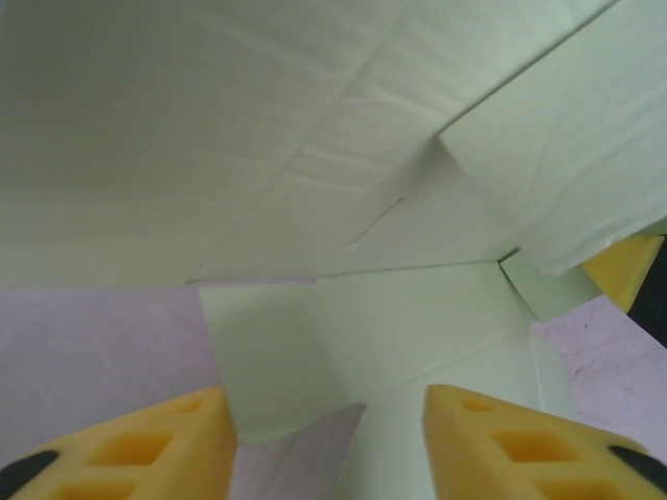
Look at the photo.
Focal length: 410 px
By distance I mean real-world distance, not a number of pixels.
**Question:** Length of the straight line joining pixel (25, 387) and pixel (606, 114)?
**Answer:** 197mm

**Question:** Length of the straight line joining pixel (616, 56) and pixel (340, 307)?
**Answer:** 85mm

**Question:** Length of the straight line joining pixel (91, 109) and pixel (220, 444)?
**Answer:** 65mm

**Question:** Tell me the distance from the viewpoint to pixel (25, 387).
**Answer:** 152mm

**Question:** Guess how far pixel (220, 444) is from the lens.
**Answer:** 80mm

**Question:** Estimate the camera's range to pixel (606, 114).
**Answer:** 68mm

